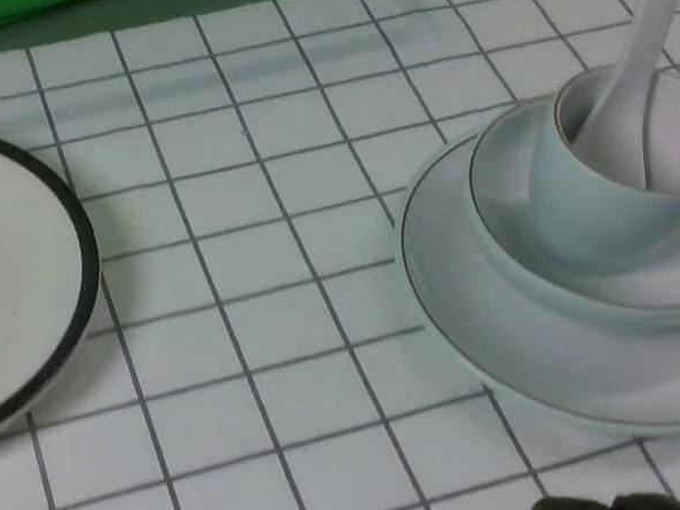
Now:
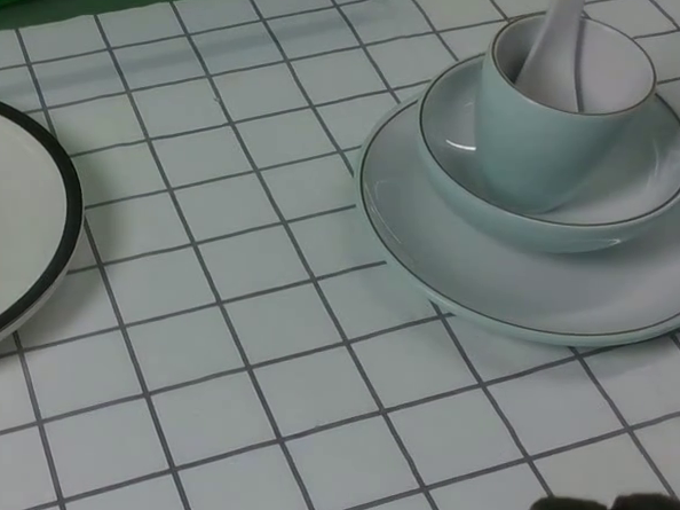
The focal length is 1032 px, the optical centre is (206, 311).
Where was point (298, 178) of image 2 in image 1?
[331, 226]
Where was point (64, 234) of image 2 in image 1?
[80, 298]
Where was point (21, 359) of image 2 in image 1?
[33, 438]
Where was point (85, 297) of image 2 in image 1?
[101, 365]
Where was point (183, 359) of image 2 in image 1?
[208, 439]
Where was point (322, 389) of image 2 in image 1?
[358, 475]
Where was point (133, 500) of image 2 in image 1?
out of view
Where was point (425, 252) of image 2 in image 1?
[470, 319]
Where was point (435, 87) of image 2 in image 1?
[487, 136]
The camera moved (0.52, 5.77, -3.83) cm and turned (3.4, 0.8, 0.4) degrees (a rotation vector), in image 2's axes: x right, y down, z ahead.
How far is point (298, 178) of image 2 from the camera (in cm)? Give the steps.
Same point in image 1: (331, 226)
Lens distortion: small
With the camera's turn undone = (331, 226) rotated by (-3.4, -0.8, -0.4) degrees = (316, 287)
Shift in y = 287 - 178 = 109 px
Pixels from centre = 287 - 311 = -24 px
Depth = (focal length · move down - pixels from centre · move ahead) / shift = (1032 · 5.77 - (-24) · (-3.83)) / 109 = (5954.64 - 91.92) / 109 = 5862.72 / 109 = 53.8 cm
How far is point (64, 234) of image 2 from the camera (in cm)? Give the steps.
Same point in image 1: (80, 298)
Lens distortion: small
With the camera's turn undone = (80, 298) rotated by (-3.4, -0.8, -0.4) degrees = (65, 360)
Shift in y = 360 - 234 = 126 px
Pixels from centre = 360 - 311 = 49 px
Depth = (focal length · move down - pixels from centre · move ahead) / shift = (1032 · 5.77 - 49 · (-3.83)) / 126 = (5954.64 - (-187.67)) / 126 = 6142.31 / 126 = 48.7 cm
